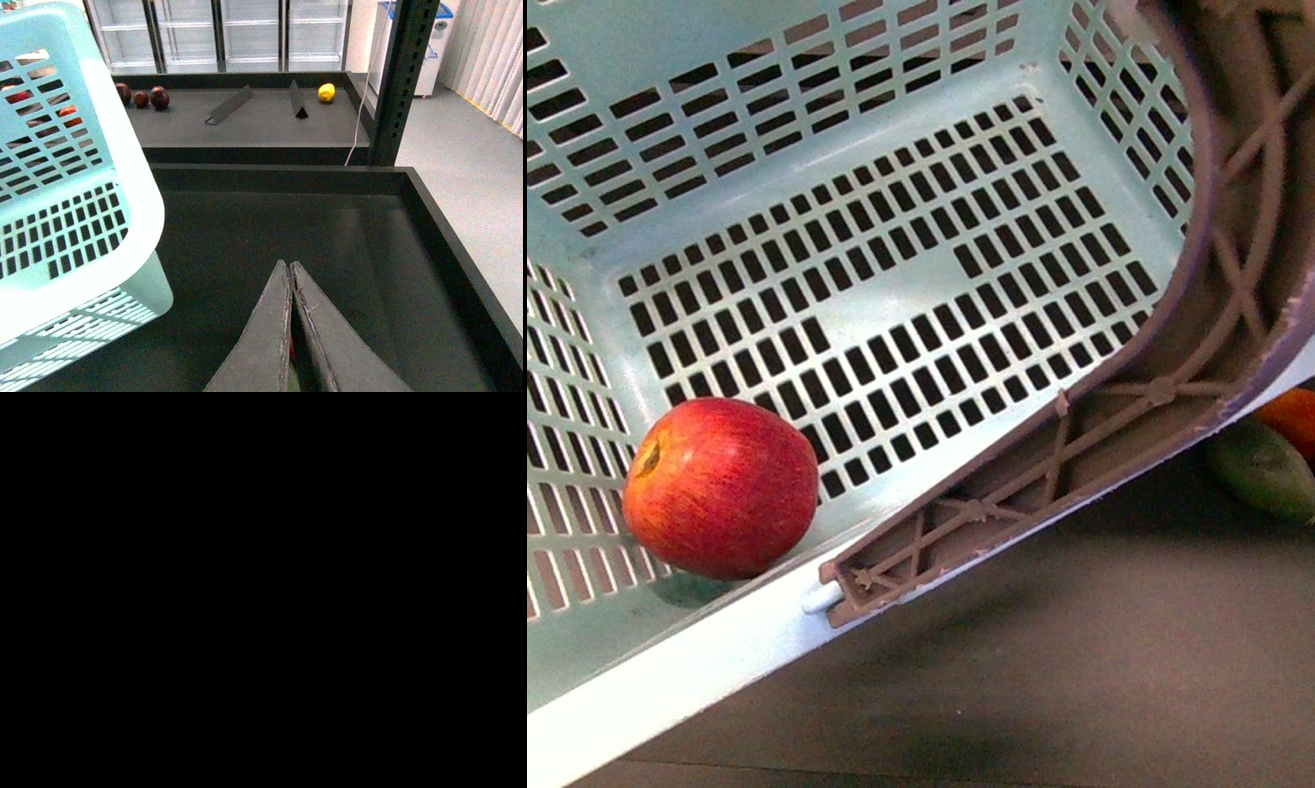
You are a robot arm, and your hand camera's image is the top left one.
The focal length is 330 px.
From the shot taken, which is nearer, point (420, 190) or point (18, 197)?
point (18, 197)

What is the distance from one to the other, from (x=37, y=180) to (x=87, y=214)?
72 mm

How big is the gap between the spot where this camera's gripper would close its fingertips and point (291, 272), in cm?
0.7

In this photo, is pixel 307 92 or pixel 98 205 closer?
pixel 98 205

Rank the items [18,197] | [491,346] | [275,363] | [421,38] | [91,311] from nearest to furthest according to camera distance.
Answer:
1. [275,363]
2. [91,311]
3. [18,197]
4. [491,346]
5. [421,38]

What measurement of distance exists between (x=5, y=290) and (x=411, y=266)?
635 mm

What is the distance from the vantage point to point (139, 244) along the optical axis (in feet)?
0.521

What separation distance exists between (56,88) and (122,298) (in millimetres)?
231

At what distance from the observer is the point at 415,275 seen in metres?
0.617

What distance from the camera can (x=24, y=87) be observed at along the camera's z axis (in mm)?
298

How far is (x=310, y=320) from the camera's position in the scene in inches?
2.88

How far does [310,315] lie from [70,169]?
0.401 meters

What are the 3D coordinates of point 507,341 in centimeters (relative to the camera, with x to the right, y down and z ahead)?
(33.6, 19.4, 44.1)

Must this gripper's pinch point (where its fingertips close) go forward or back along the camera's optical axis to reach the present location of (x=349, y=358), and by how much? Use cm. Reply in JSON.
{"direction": "back", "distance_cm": 3.8}

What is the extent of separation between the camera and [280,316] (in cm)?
7.4

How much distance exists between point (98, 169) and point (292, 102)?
1012 mm

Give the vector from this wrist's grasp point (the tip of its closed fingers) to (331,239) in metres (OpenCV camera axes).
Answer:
(0.144, 0.061, 0.600)

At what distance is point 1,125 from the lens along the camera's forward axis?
31.2cm

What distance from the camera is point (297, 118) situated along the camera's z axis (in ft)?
3.809

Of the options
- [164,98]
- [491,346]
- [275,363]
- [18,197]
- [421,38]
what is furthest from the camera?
[164,98]

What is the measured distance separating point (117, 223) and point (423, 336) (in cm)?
48.6

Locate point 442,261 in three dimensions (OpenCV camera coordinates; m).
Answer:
(0.338, 0.114, 0.602)

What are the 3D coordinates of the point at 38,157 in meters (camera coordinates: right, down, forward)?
(-0.240, -0.046, 0.347)

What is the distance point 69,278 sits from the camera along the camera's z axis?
5.99 inches

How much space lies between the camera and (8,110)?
1.005ft

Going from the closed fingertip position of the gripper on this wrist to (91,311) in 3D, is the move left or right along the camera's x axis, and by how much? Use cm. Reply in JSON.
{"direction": "left", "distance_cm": 11.9}

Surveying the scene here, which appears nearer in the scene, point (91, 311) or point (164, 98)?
point (91, 311)
